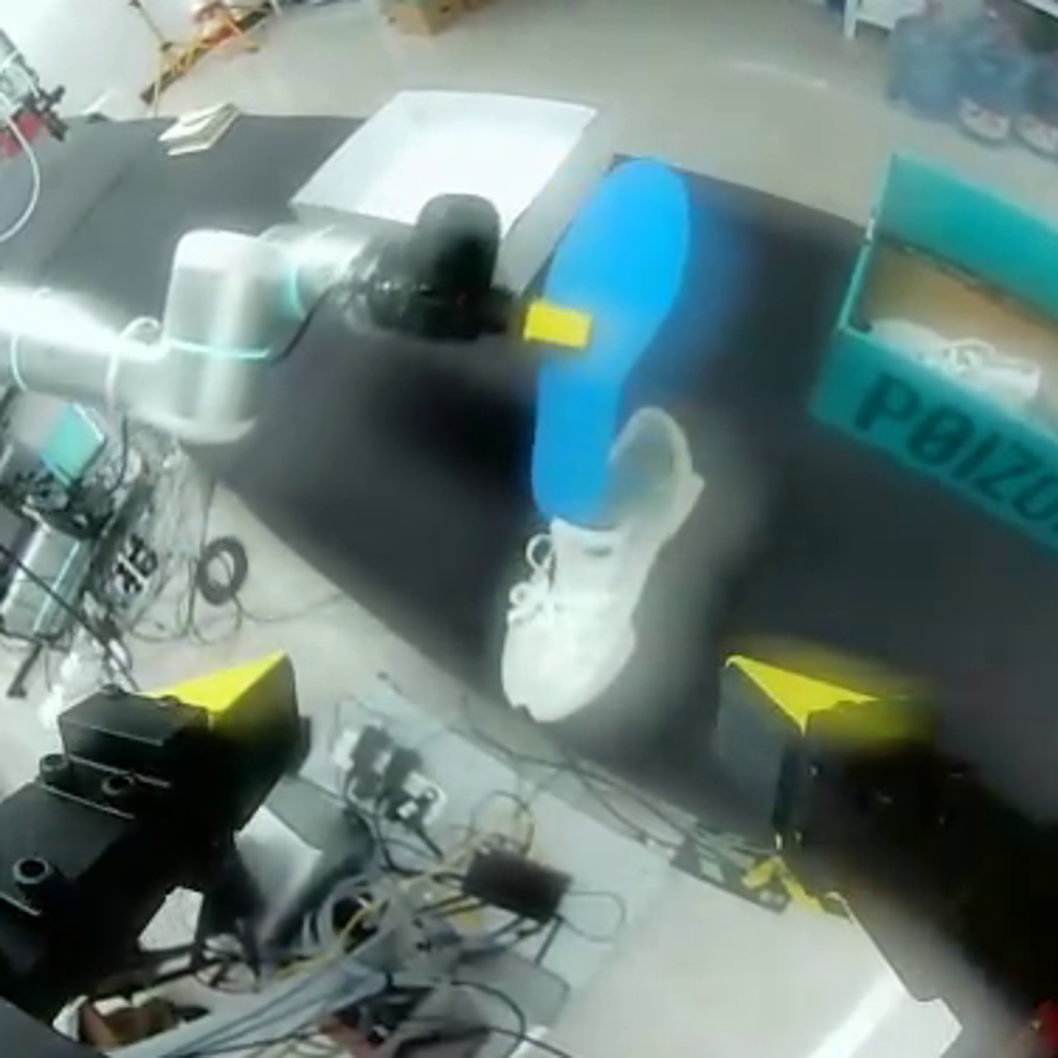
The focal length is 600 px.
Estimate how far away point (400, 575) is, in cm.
61.2
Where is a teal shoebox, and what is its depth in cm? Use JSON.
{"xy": [1017, 429], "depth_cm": 36.7}
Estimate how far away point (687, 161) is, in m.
1.84
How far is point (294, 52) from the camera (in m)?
3.18
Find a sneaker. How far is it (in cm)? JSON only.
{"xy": [578, 603], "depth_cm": 46.3}
